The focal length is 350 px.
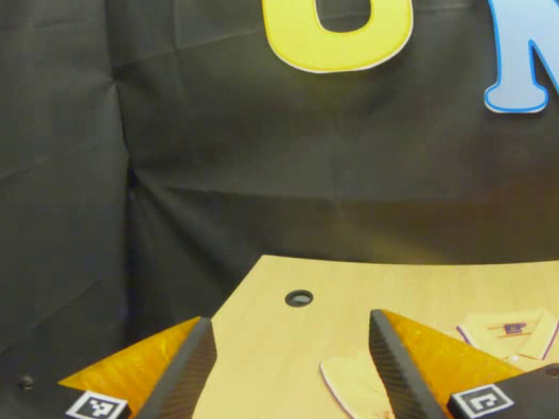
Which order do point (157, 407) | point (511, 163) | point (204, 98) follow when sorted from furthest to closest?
point (204, 98)
point (511, 163)
point (157, 407)

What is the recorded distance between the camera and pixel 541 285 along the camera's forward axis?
54.0 centimetres

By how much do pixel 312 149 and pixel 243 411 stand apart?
57.9 centimetres

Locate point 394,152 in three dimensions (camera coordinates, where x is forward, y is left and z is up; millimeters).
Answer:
(637, -229, 126)

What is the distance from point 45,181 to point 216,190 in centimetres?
44.4

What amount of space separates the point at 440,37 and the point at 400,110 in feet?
0.630

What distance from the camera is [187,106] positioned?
77.7cm

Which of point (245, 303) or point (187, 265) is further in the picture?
point (187, 265)

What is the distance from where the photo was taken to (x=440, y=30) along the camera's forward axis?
515mm

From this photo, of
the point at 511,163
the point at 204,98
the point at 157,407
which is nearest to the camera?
the point at 157,407

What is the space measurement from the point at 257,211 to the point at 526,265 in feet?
2.158

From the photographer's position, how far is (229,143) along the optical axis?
767 millimetres

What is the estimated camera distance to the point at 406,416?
0.086 meters

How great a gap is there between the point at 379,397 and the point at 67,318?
772 mm

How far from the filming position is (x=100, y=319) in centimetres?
83.0

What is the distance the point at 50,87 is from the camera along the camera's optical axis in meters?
0.658

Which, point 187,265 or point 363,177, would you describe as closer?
point 363,177

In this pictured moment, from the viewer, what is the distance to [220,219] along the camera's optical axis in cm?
84.8

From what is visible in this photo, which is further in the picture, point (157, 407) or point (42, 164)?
point (42, 164)

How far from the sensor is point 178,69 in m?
0.753

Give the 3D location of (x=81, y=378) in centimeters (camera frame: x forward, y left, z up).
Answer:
(8.9, 6.8, -6.9)

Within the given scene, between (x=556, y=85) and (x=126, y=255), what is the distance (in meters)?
1.170

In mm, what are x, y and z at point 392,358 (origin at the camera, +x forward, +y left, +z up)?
(110, -41, -64)
